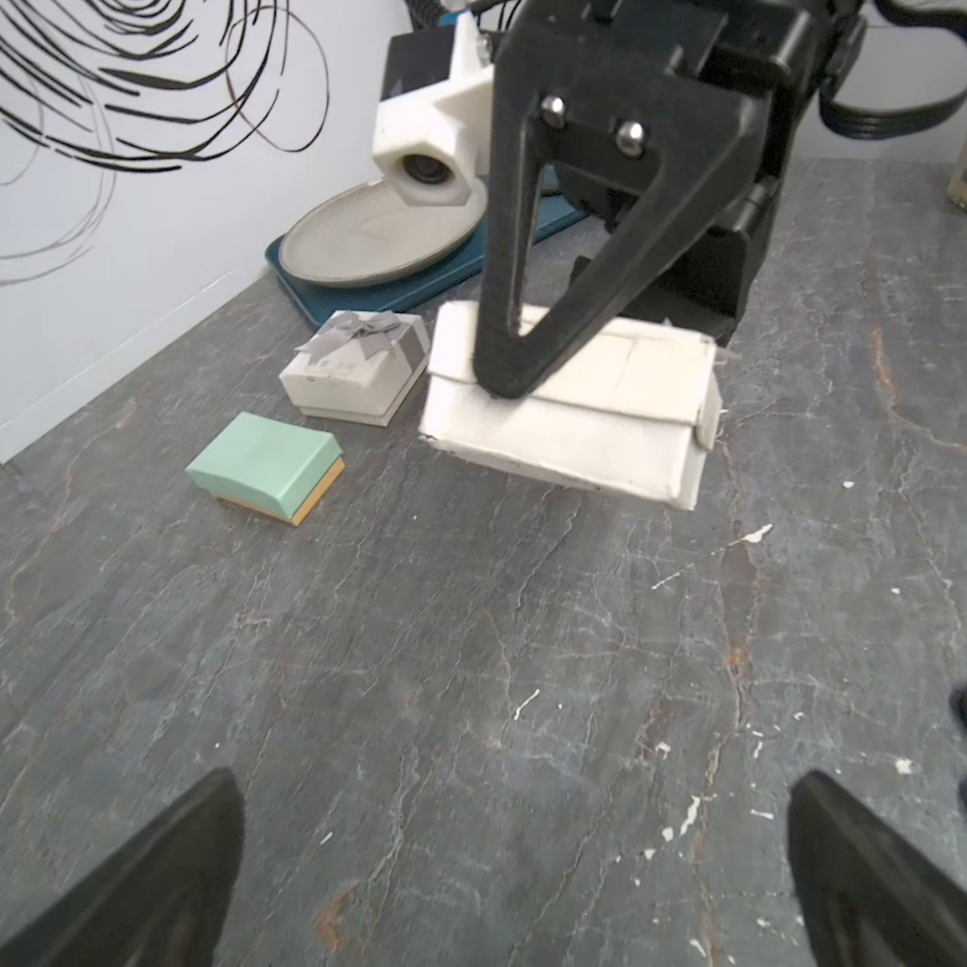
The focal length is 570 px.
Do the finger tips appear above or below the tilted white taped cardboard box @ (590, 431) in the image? The finger tips appear below the tilted white taped cardboard box @ (590, 431) in the image.
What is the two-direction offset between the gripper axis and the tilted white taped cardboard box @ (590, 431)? Shift 1.8 cm to the right and 3.2 cm up.
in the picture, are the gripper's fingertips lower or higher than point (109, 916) In the picture, the gripper's fingertips appear higher than point (109, 916).
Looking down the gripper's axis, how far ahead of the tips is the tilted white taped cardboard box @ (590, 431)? 6.5 cm from the fingertips.
